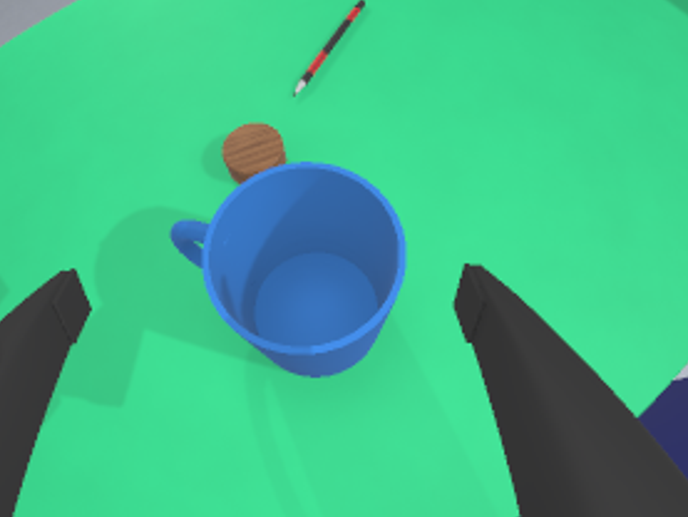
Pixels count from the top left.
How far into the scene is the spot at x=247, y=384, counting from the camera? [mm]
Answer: 259 mm
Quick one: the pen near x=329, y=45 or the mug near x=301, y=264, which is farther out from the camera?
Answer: the pen
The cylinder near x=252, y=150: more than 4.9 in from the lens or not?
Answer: yes
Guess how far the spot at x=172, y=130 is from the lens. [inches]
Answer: 12.8 in
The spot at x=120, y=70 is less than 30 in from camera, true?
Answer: yes
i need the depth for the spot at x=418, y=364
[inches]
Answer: 10.4 in
